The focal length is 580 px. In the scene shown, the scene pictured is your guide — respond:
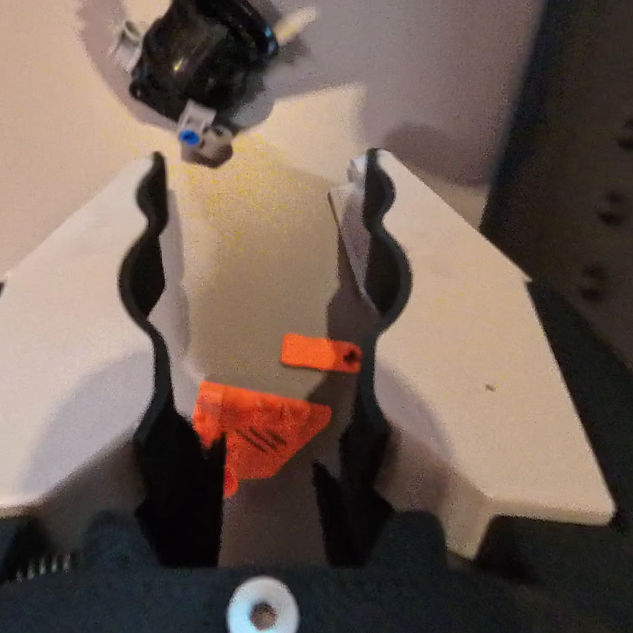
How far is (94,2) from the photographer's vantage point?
0.155 metres

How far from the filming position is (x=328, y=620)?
0.055 m

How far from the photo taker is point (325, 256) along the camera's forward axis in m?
0.173

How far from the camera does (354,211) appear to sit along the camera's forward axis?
16.9 centimetres

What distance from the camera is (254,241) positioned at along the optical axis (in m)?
0.169

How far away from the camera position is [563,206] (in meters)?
0.163

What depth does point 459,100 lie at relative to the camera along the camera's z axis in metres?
0.174

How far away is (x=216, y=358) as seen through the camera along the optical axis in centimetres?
17.1

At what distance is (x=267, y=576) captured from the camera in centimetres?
5.7
